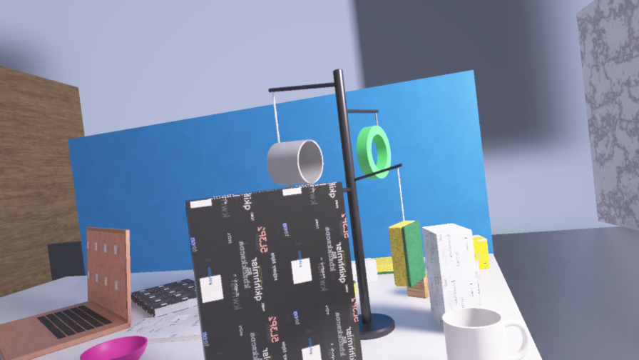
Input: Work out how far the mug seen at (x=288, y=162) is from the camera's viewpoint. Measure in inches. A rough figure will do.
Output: Along the camera's viewing axis, the mug seen at (x=288, y=162) is 33 inches out.
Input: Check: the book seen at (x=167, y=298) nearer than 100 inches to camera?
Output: Yes
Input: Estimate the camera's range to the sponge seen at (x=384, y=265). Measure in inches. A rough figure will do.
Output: The sponge seen at (x=384, y=265) appears at a camera distance of 47 inches.
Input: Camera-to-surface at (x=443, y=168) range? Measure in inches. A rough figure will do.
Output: The camera depth at the surface at (x=443, y=168) is 56 inches.
